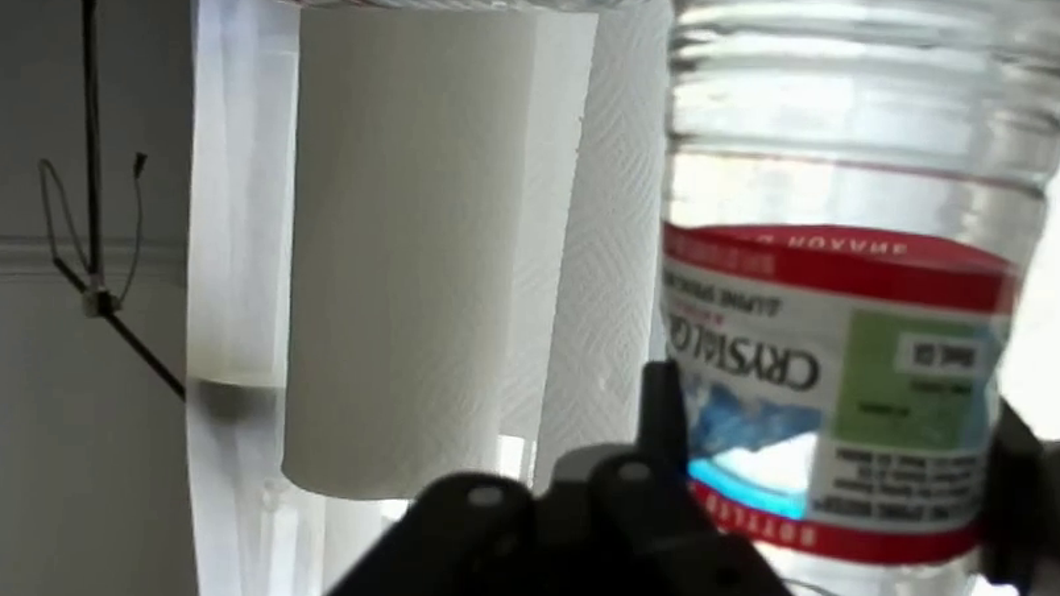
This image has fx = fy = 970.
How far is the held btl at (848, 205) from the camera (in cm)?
13.1
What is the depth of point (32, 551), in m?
1.917
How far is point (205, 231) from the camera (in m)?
1.438
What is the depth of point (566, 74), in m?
0.535
